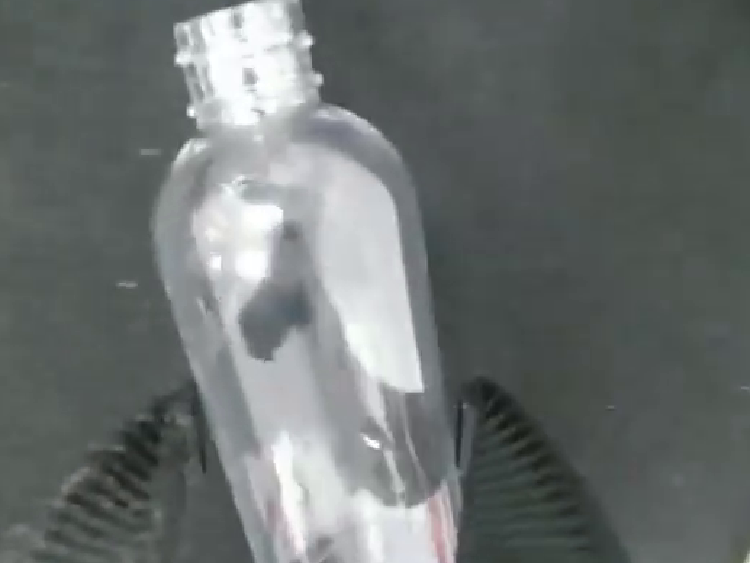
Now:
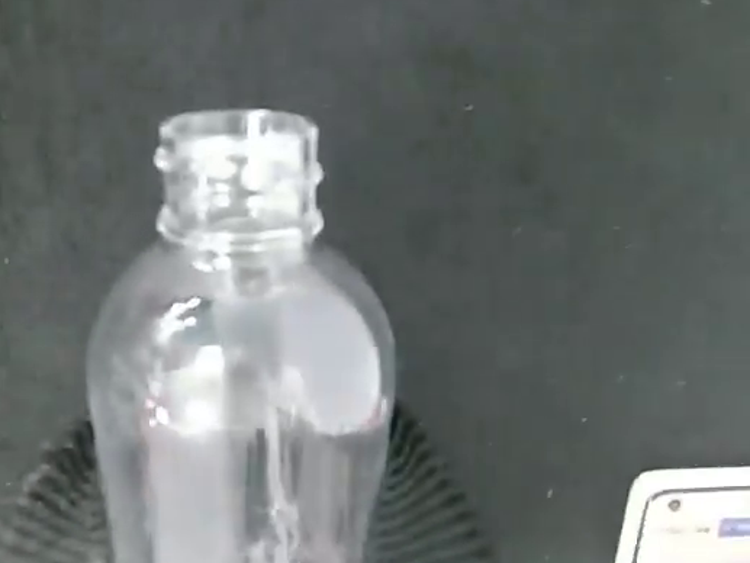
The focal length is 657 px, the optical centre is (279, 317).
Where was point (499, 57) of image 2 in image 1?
out of view
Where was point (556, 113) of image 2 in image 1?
out of view
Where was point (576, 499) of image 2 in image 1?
[704, 520]
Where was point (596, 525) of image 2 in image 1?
[720, 555]
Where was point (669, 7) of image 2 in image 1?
out of view
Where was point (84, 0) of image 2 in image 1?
out of view
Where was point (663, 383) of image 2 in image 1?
out of view
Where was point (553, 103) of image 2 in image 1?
out of view
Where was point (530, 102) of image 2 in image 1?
out of view
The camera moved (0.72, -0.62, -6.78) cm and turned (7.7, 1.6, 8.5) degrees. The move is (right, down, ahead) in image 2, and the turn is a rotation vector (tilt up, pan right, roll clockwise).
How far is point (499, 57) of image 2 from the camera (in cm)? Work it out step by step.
In image 1: out of view, so can't triangulate
Depth by eye ≈ 19.5 cm
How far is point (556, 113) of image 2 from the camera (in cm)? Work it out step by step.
In image 1: out of view, so can't triangulate
Depth by eye ≈ 20.1 cm
